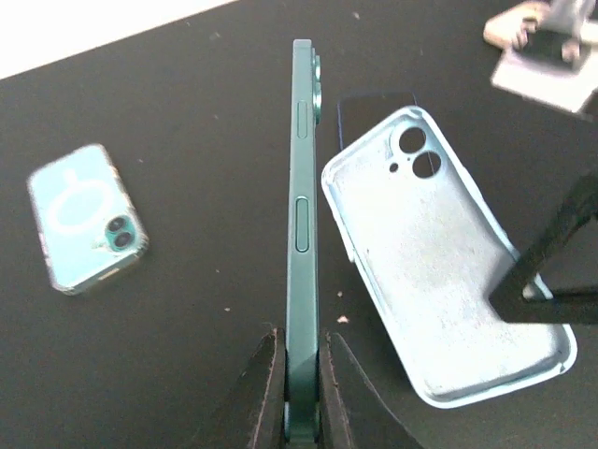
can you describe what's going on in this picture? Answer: a black gripper is holding a thin teal phone-like object upright, edge-on to the camera, above a dark surface. an empty pale blue case with two round holes lies to the right, and a phone in a clear case with a white ring on it sits to the left. there's also a blurry clip-like thing in the top right corner.
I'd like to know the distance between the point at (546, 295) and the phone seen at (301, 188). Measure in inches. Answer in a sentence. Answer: It comes to 5.3 inches.
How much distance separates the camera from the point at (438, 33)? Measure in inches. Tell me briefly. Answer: Close to 15.9 inches.
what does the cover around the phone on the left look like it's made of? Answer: it looks like clear plastic.
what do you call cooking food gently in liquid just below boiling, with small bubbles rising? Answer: simmering
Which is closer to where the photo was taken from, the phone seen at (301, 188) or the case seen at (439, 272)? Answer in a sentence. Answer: Pretty sure it's the phone.
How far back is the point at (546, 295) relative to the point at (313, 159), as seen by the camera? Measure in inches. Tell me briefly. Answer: 2.3 inches behind.
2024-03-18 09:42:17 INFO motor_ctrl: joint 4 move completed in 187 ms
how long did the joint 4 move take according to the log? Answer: 187 ms
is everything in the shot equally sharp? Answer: no, some parts are blurry
